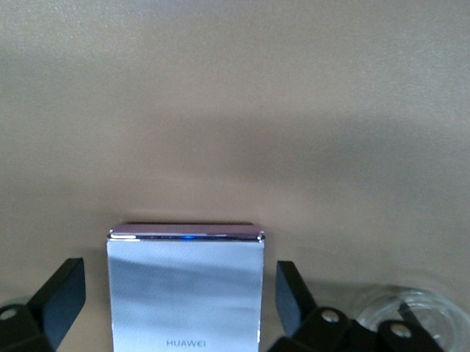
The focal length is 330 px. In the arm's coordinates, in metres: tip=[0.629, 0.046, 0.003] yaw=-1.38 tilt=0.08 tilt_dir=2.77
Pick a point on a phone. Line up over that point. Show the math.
Phone: pixel (184, 285)
Spot straight below the gripper: (183, 269)
Gap right in the picture ≈ 0.001 m
Gap up in the picture ≈ -0.005 m
Picture right, in the arm's axes = (cos(yaw), sin(yaw)) = (cos(-1.38), sin(-1.38)) = (0.190, -0.982)
Picture up, in the arm's axes = (-sin(yaw), cos(yaw)) = (0.982, 0.190)
Move = gap right × picture right + gap up × picture up = 0.001 × (0.190, -0.982) + (-0.005) × (0.982, 0.190) = (-0.005, -0.002) m
Target = tip + move = (0.629, 0.046) + (-0.005, -0.002) = (0.624, 0.044) m
Length of the move = √((-0.005)² + (-0.002)²) = 0.005 m
Already lined up (within 0.02 m)? 0.005 < 0.02, so yes
